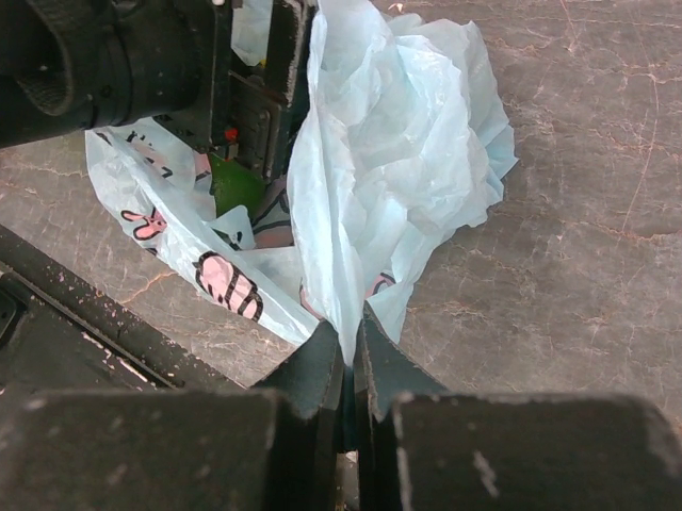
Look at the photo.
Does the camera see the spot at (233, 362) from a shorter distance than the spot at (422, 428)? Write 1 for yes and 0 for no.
0
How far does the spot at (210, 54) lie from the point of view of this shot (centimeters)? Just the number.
22.1
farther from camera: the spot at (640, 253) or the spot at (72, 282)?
spot at (72, 282)
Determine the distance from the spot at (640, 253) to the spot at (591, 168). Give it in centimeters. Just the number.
6.4
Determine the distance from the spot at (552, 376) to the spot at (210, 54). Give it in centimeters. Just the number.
26.4
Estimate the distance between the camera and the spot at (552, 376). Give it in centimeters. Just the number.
27.9
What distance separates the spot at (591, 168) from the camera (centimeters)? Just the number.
30.3
